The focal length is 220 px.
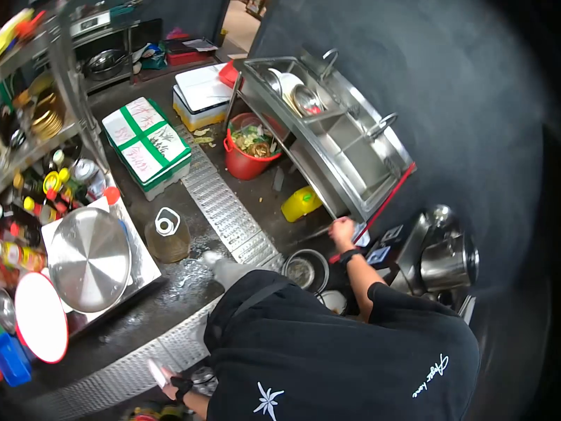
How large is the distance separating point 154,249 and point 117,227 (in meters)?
0.772

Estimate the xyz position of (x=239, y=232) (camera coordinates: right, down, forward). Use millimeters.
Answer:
(-299, 161, 1553)

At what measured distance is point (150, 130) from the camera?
116.7cm

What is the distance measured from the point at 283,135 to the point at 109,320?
1.643 m

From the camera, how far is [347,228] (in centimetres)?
63.0

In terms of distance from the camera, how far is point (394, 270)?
1006 millimetres

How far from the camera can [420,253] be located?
1.093 meters

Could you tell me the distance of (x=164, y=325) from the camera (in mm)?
1125

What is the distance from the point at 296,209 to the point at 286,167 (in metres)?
0.499

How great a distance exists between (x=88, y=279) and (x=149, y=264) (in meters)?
0.209

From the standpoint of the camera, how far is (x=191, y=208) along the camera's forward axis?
1.468 metres

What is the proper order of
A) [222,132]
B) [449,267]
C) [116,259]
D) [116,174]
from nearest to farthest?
1. [116,259]
2. [449,267]
3. [116,174]
4. [222,132]

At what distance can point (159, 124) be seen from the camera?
1.211 metres

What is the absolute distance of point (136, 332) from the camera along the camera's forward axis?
1.007m

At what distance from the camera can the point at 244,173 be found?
5.520 ft

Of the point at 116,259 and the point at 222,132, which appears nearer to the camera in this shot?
the point at 116,259

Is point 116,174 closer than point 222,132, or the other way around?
point 116,174

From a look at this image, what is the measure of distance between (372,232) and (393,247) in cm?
57.1

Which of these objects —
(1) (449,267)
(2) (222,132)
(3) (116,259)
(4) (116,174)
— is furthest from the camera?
(2) (222,132)

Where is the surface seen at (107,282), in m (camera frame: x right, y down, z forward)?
(-0.443, 0.188, 0.401)

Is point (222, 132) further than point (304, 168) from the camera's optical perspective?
Yes

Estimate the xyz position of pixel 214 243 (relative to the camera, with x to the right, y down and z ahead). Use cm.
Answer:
(-46.1, 23.5, 145.8)

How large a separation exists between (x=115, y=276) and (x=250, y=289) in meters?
0.355
